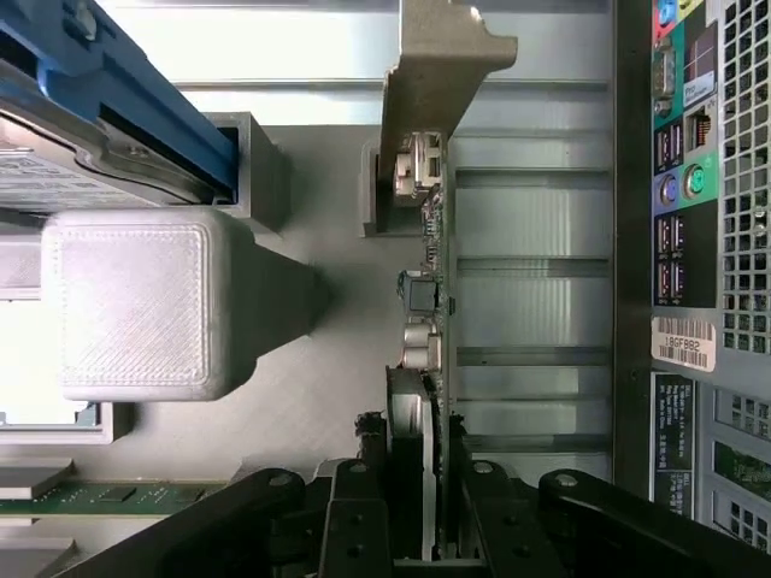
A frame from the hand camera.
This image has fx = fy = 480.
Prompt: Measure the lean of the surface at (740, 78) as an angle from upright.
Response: about 0 deg

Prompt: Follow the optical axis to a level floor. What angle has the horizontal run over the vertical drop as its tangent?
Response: about 2 deg

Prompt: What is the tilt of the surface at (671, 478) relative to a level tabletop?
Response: about 7 deg

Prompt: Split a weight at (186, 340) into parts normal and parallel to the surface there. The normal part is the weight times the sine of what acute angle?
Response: about 88 deg

